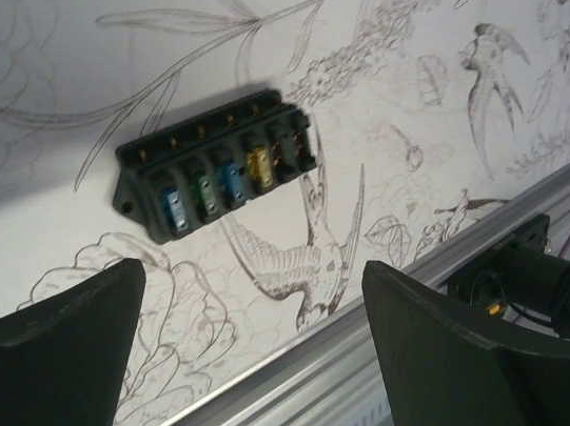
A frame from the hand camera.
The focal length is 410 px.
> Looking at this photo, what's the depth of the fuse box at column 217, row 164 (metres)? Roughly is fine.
About 0.19 m
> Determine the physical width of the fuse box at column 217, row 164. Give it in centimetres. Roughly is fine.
About 5 cm
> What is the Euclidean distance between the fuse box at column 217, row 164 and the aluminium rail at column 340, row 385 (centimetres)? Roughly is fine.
About 25 cm
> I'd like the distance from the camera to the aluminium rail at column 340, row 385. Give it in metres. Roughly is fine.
About 0.35 m
